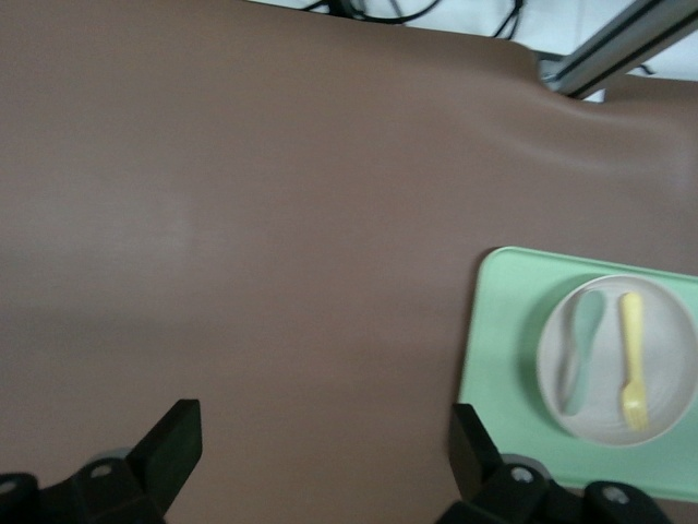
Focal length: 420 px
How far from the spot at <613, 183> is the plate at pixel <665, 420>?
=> Around 28.0 centimetres
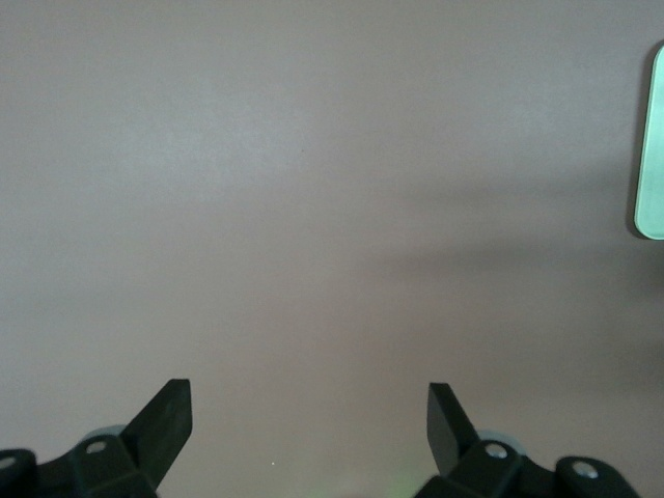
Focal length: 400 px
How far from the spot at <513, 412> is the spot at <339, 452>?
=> Around 28.6 centimetres
